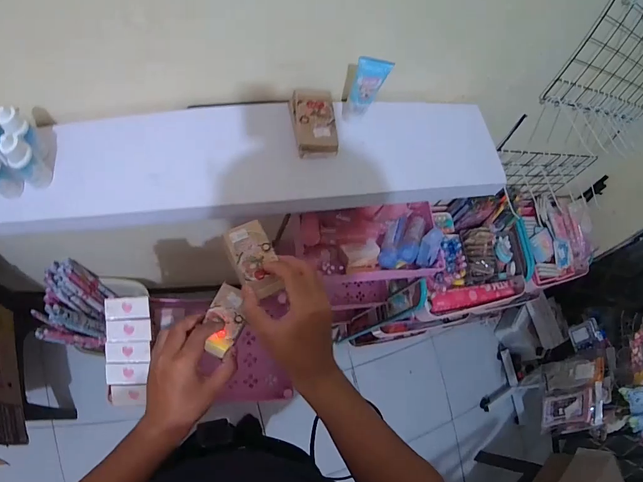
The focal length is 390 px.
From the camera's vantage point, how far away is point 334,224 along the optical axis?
726 mm

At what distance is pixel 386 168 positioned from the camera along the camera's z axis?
52.1cm

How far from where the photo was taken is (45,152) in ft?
1.34

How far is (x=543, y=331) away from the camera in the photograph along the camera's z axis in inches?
59.89

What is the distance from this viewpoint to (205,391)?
40.6 centimetres

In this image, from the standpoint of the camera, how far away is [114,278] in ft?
3.57

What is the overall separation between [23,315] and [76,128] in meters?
1.15

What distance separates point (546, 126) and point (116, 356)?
938 mm

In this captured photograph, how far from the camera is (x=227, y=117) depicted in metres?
0.49

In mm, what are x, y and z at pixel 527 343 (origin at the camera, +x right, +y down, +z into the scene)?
(985, 478, 1572)

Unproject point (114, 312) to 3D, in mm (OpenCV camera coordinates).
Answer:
(-288, 109, 488)

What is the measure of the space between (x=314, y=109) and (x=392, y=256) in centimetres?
34.2

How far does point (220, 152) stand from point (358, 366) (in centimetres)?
123.5

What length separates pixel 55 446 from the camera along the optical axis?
99.4 cm

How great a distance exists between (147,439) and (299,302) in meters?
0.23

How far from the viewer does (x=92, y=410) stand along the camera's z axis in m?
1.12

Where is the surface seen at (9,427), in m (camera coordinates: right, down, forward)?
(-0.689, 0.479, 0.614)
